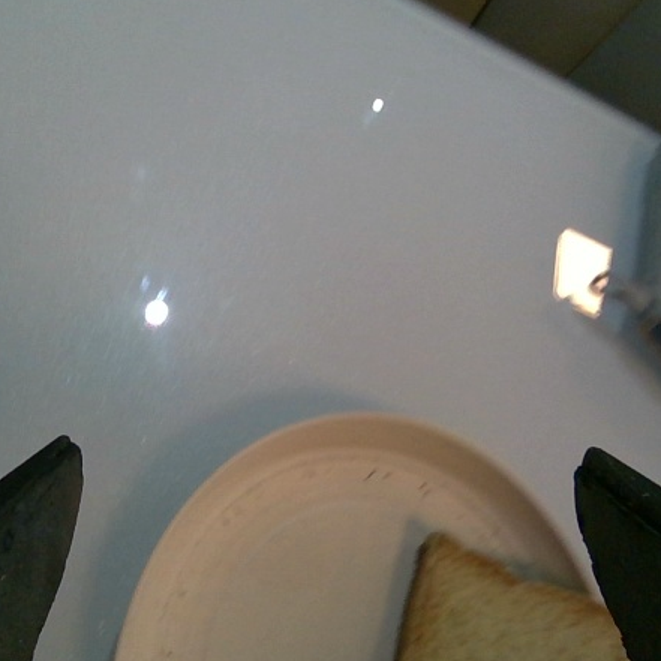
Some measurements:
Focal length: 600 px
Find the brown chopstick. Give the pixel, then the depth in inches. brown chopstick not visible
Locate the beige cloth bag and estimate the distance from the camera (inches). beige cloth bag not visible
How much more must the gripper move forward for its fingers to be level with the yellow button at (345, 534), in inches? not visible
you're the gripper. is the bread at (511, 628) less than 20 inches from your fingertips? yes
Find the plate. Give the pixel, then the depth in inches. (272, 555), 10.3 inches
